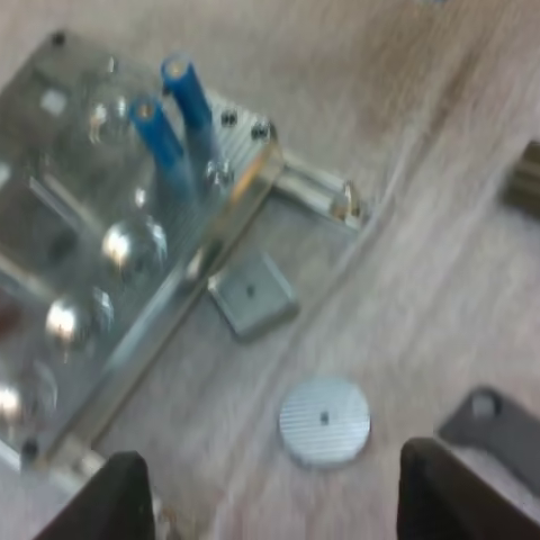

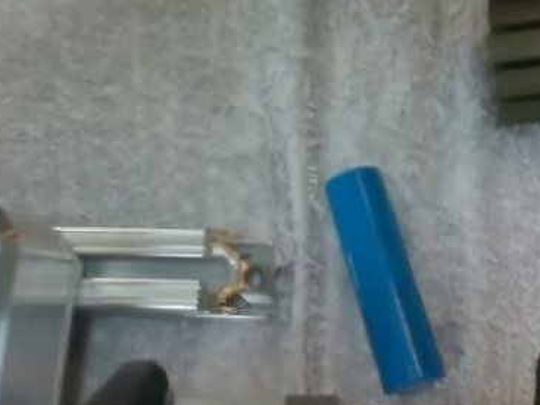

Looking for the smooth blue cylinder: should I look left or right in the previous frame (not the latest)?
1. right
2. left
2.

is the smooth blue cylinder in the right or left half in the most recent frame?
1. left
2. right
2.

